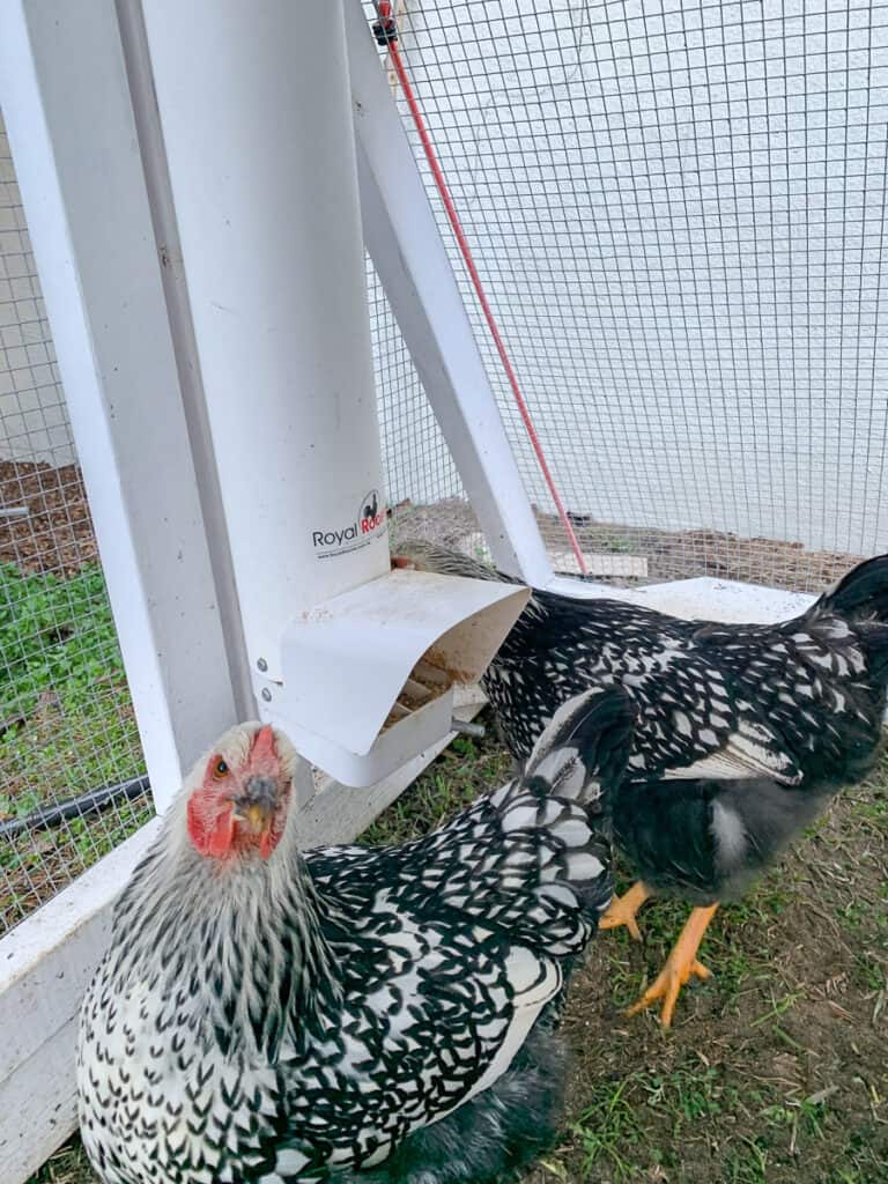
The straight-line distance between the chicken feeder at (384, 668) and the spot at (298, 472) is 13 centimeters.
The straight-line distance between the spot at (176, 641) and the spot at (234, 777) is 20 centimeters.
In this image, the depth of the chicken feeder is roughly 64 centimeters.
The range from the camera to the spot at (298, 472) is 67 centimeters.
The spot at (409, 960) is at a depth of 66 centimeters.
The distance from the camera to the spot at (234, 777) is 59 centimeters.
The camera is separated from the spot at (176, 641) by 76 centimeters.
